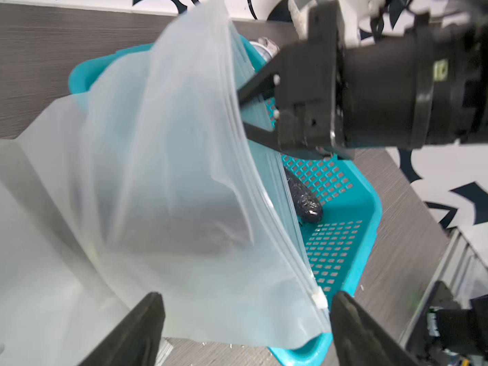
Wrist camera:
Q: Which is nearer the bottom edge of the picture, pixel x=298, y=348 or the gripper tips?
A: pixel x=298, y=348
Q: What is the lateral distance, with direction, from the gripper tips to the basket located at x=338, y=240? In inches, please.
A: right: 5.3 inches
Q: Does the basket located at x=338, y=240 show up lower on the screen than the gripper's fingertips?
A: no
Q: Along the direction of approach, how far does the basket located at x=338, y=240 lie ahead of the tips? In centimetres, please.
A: 18.7 centimetres
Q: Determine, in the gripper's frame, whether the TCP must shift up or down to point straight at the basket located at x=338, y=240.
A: down
